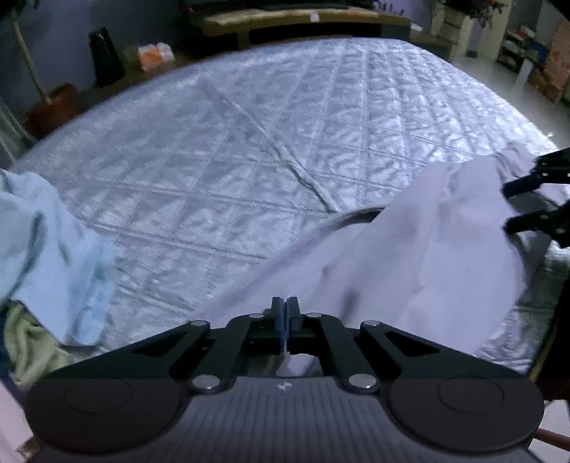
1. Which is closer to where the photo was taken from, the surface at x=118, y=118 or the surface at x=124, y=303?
the surface at x=124, y=303
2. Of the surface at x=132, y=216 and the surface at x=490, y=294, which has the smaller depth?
the surface at x=490, y=294
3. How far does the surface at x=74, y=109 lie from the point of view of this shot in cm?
63.3 centimetres
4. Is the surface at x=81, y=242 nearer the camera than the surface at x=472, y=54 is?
yes
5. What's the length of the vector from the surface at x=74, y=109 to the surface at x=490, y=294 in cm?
113.6 centimetres
